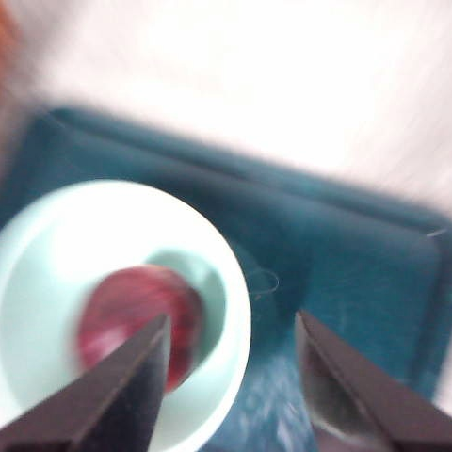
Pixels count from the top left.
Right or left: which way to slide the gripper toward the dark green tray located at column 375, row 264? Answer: Right.
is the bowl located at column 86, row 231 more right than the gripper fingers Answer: No.
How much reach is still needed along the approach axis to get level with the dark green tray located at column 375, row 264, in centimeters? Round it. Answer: 9 cm.
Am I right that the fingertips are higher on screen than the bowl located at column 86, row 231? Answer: No.
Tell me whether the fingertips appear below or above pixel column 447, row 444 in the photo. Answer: Above.
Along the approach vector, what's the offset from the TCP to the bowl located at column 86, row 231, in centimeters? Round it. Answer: 9 cm.
